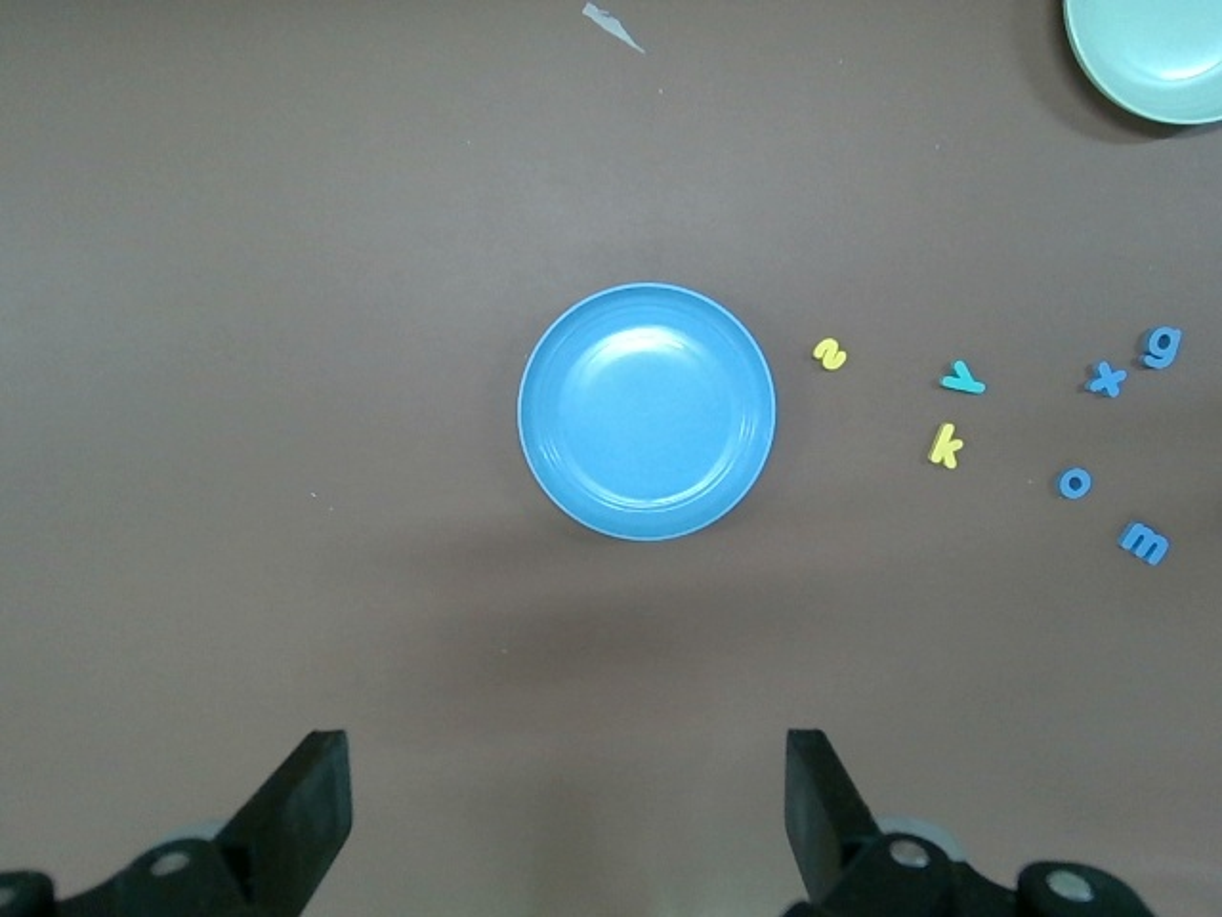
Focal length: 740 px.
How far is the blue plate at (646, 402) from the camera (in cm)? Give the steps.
Real span ≈ 19.6 cm
Edges: (556, 502), (737, 321)
Span in the image = sqrt((737 - 556)^2 + (502 - 321)^2) = 256 px
Depth = focal length * real span / span in the image = 740 * 19.6 / 256 = 56.7 cm
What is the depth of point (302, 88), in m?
0.549
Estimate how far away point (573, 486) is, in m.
0.581
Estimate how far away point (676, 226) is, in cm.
56.9
